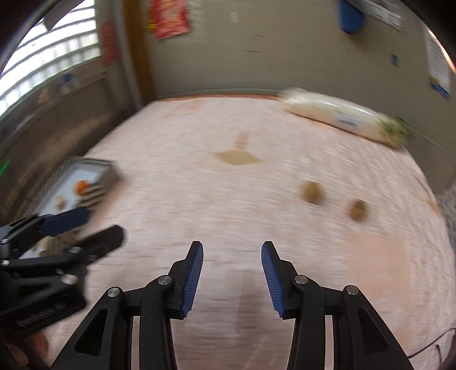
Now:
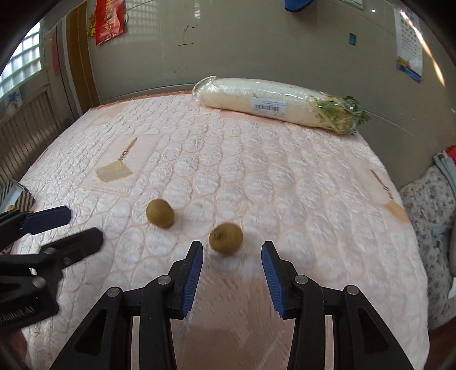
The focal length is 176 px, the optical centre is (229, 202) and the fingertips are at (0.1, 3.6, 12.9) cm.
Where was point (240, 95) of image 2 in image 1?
[327, 110]
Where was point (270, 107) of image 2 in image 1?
[348, 122]
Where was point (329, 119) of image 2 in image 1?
[388, 136]
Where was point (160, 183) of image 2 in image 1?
[295, 172]
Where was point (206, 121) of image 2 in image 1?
[301, 126]
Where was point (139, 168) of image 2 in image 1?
[267, 158]
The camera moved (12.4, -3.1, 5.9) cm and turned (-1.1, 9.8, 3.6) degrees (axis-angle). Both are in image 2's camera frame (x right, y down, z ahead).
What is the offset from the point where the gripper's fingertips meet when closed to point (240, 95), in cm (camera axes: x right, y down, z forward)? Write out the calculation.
In image 1: (327, 110)
Lens distortion: too large to triangulate
Depth by eye ≈ 25.9 cm
Right of the camera ≈ 1.9 cm
Down from the camera ≈ -18.2 cm
From the fingertips = (right, down, depth) - fingertips = (1.9, -18.2, 25.9) - (0.1, 3.6, 12.9) = (1.8, -21.8, 13.0) cm
Between the fingers? no
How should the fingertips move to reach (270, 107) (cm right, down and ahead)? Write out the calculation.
In image 1: (348, 122)
Lens distortion: too large to triangulate
Depth by eye ≈ 25.6 cm
Right of the camera ≈ 6.9 cm
Down from the camera ≈ -15.8 cm
From the fingertips = (right, down, depth) - fingertips = (6.9, -15.8, 25.6) - (0.1, 3.6, 12.9) = (6.8, -19.4, 12.7) cm
Between the fingers? no
